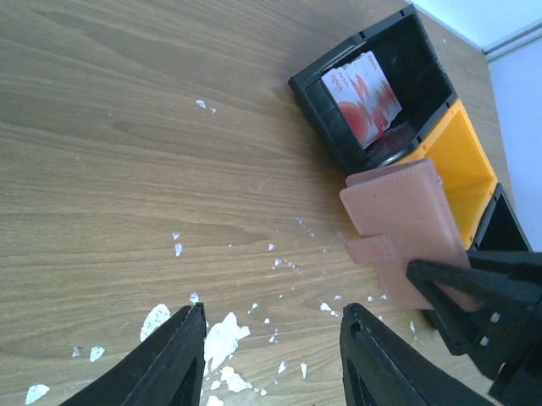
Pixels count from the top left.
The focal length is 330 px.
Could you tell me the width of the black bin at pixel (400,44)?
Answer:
Around 118 mm
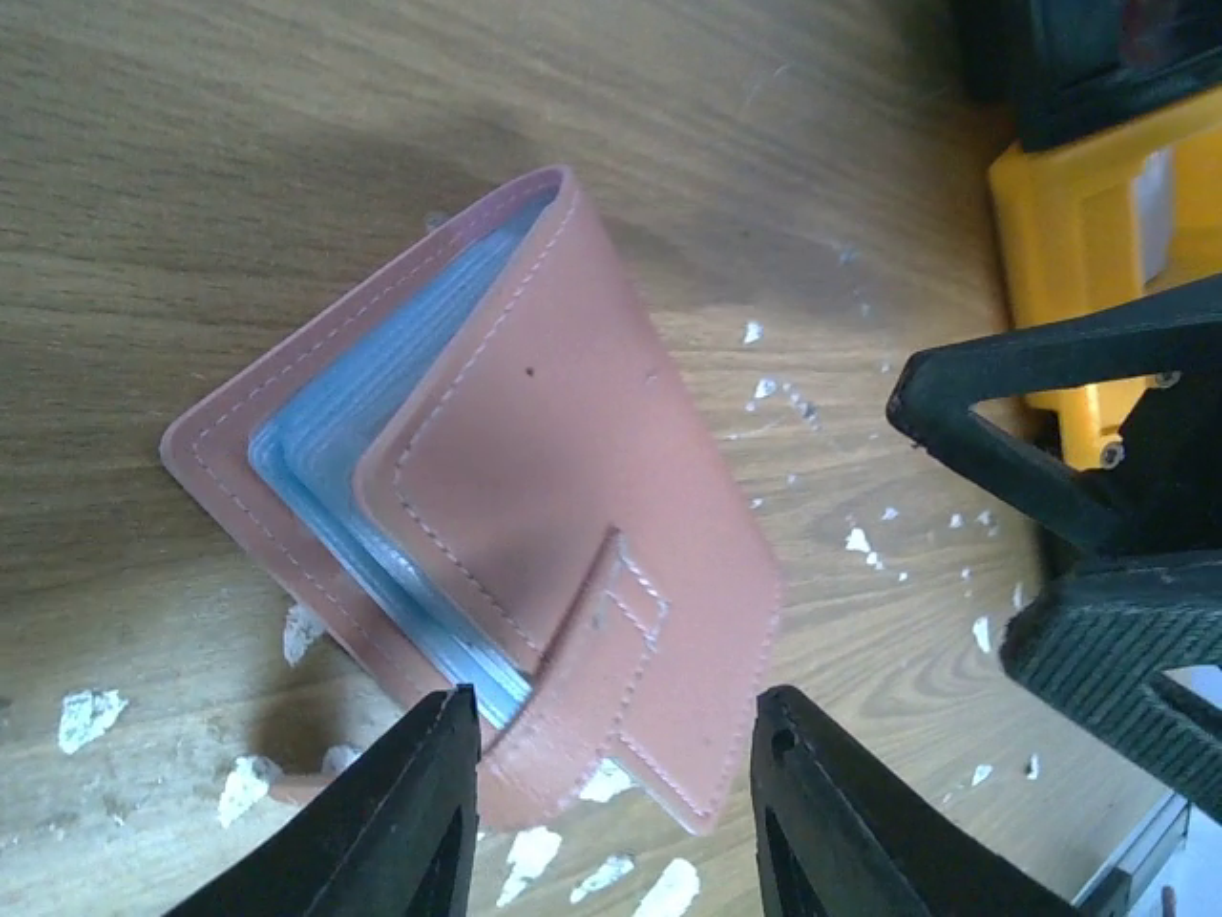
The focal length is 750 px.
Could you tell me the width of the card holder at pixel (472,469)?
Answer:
Around 76 mm
